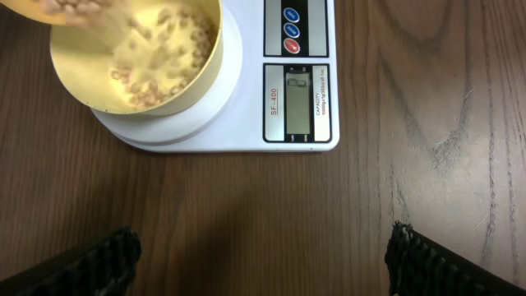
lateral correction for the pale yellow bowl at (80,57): left
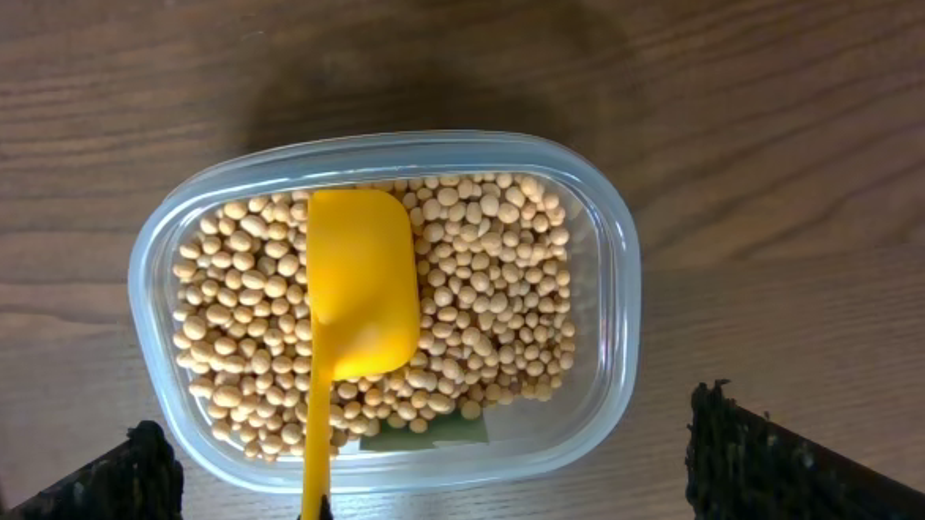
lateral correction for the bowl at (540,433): right
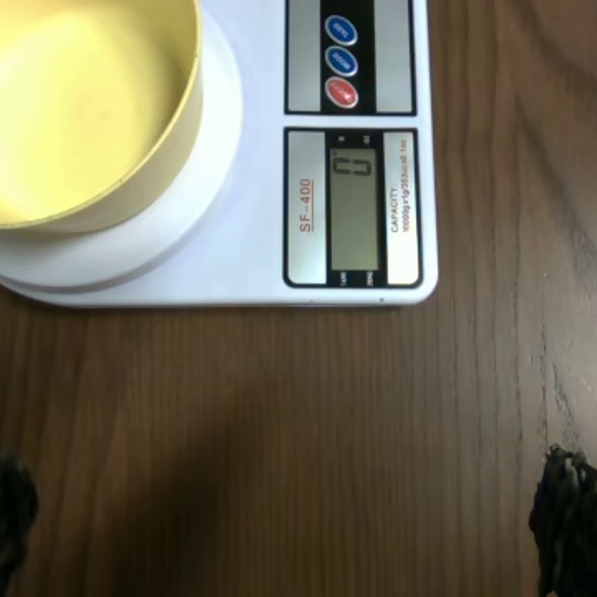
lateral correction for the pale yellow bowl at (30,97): left
